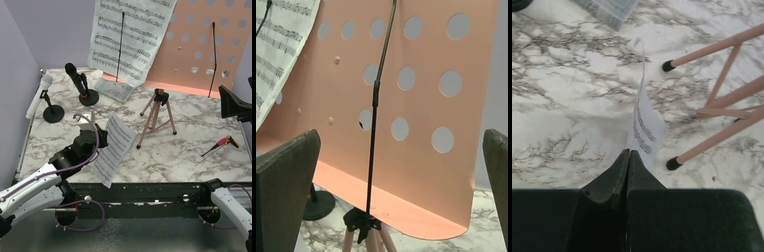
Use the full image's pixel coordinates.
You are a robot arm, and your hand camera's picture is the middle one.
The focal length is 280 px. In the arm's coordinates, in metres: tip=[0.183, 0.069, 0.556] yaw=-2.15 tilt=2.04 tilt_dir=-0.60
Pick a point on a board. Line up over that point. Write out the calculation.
Board: pixel (415, 68)
Where the gripper would land: (408, 241)
Error right in the picture ≈ 0.010 m
Error up in the picture ≈ 0.091 m
Picture right, in the arm's axes = (cos(yaw), sin(yaw)) = (cos(-2.15), sin(-2.15)) = (-0.547, -0.837)
Picture up, in the arm's axes = (-sin(yaw), cos(yaw)) = (0.837, -0.547)
Move = error right × picture right + error up × picture up = 0.010 × (-0.547, -0.837) + 0.091 × (0.837, -0.547) = (0.071, -0.058) m
Goal = tip + move = (0.183, 0.069) + (0.071, -0.058) = (0.254, 0.011) m
Distance to move = √(0.071² + (-0.058)²) = 0.092 m
Lined up already (within 0.02 m)? 0.092 ≥ 0.02, so no
